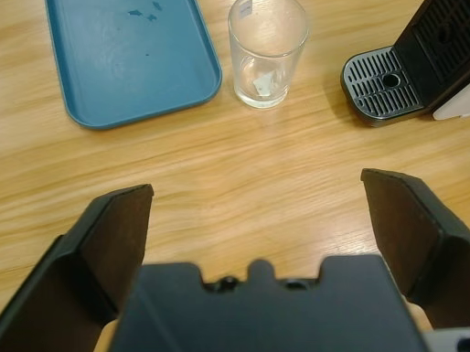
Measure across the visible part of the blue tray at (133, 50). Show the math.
Real span ≈ 17.0 cm
Edges: (55, 55), (201, 18)
Apparent span = √((201 − 55)² + (55 − 18)²) = 151 px
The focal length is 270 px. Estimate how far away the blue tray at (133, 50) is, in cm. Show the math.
Distance from the camera = focal length × real span / apparent span = 270 × 17.0 / 151 = 30.4 cm
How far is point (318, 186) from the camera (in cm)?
29.5
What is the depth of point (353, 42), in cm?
33.9
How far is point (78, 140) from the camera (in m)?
0.29
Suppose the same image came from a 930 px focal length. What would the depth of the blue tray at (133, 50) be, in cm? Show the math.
Distance from the camera = focal length × real span / apparent span = 930 × 17.0 / 151 = 104.7 cm
